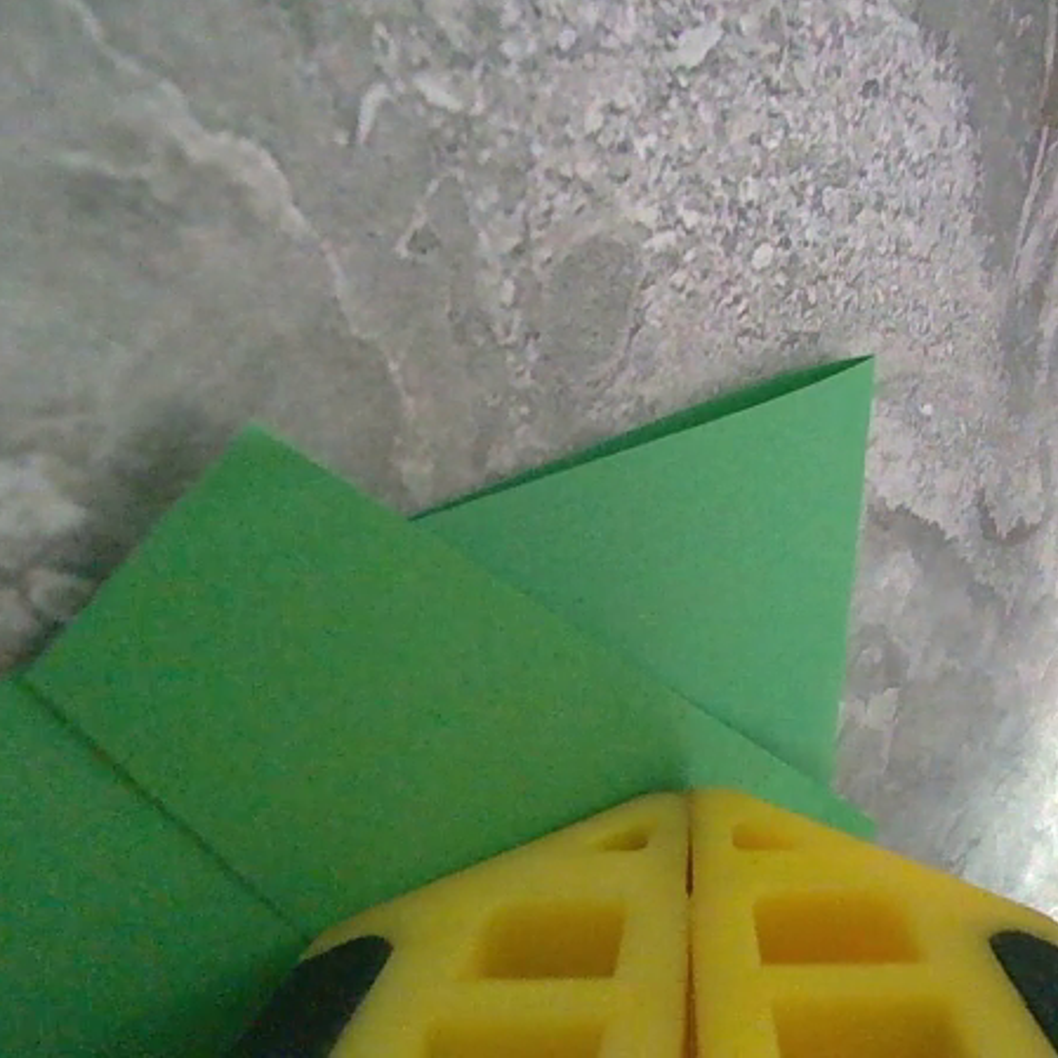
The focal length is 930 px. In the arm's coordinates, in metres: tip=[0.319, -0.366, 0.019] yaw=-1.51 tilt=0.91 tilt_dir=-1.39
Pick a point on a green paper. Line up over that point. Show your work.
Green paper: pixel (74, 927)
Where the gripper would land: (646, 822)
Error right in the picture ≈ -0.050 m
Error up in the picture ≈ 0.025 m (measured in the arm's xy plane; from this camera angle, the point appears below the landing spot)
Picture right, in the arm's axes = (cos(yaw), sin(yaw)) = (cos(-1.51), sin(-1.51)) = (0.061, -0.998)
Picture up, in the arm's axes = (-sin(yaw), cos(yaw)) = (0.998, 0.061)
Move = error right · picture right + error up · picture up = -0.050 · (0.061, -0.998) + 0.025 · (0.998, 0.061) = (0.022, 0.051) m
New position = tip + move = (0.319, -0.366) + (0.022, 0.051) = (0.341, -0.315) m
Length of the move = √(0.022² + 0.051²) = 0.056 m
Lined up to begin with (within 0.02 m)? 0.056 ≥ 0.02, so no
